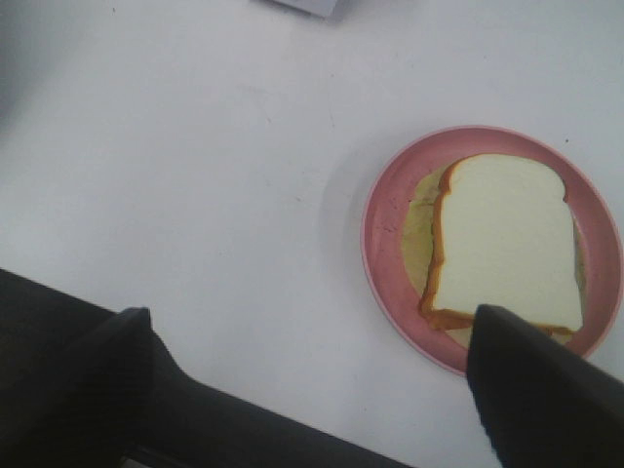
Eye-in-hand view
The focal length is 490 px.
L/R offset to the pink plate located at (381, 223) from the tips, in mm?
65 millimetres to the right
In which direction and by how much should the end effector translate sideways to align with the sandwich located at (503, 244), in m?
0.148 metres to the right
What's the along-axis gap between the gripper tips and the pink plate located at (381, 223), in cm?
28.1 centimetres
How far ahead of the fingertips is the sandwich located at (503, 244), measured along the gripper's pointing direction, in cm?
22.9 centimetres
